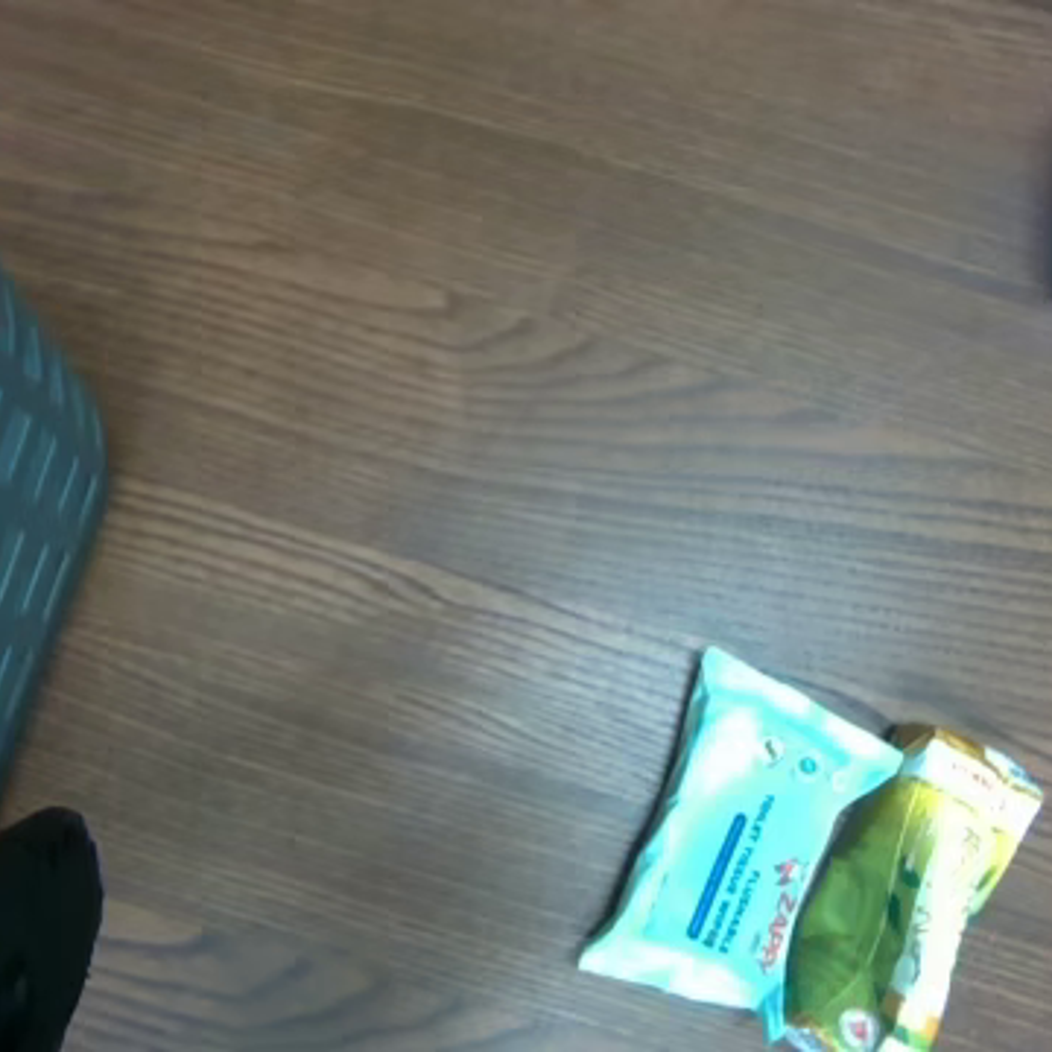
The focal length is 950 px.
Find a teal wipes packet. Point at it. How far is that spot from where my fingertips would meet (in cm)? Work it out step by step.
Where the fingertips would meet: pixel (571, 865), depth ≈ 9.5 cm
Teal wipes packet: pixel (772, 764), depth ≈ 37.3 cm
Ahead = object depth − fingertip depth = 37.3 − 9.5 = 27.8 cm
Right of the fingertips ≈ 7.6 cm
Down from the fingertips ≈ 5.8 cm
Straight-line distance = √(ahead² + right² + down²) = √(27.8² + 7.6² + 5.8²) = 29.4 cm
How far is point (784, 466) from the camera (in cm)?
42.7
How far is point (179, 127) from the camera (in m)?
0.44
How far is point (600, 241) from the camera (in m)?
0.44
